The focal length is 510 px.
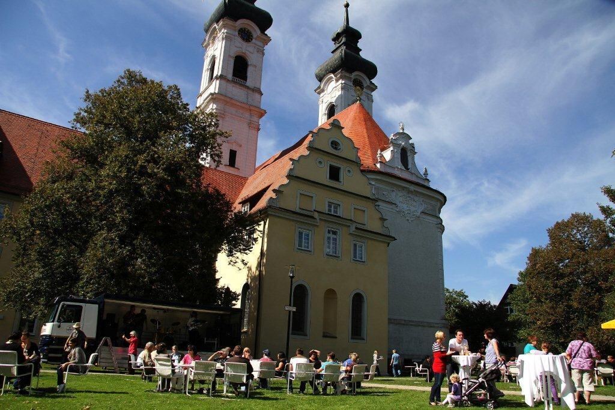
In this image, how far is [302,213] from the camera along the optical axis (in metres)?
25.8

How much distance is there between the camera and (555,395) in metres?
9.42

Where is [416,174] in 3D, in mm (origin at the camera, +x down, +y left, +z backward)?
(-2143, -7780, -36406)

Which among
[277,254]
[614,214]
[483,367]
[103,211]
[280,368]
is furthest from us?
[614,214]

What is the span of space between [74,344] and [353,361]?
25.6 feet

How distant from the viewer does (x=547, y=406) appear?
8750mm

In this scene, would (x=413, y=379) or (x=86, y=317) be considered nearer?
(x=86, y=317)

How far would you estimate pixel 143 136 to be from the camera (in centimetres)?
2300

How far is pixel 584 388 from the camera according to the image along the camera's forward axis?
36.6 feet

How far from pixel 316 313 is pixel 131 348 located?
10.3 m

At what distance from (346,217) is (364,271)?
9.92ft

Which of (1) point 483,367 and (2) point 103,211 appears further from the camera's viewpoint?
(2) point 103,211

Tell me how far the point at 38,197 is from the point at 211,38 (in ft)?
114

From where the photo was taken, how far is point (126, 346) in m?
18.4

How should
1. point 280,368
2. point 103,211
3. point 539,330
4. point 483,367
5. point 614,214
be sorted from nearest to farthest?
point 483,367 → point 280,368 → point 103,211 → point 614,214 → point 539,330

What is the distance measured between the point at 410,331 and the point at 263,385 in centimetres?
2007

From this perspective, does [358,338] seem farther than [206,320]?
Yes

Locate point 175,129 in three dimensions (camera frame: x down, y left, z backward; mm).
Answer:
(-3530, 6150, -23797)

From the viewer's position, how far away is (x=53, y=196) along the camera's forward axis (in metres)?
20.7

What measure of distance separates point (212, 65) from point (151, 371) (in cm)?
4130

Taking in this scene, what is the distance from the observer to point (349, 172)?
93.8 ft

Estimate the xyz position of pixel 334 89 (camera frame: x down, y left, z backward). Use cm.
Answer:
(-1259, -292, -5569)

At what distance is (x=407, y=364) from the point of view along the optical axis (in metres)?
31.0
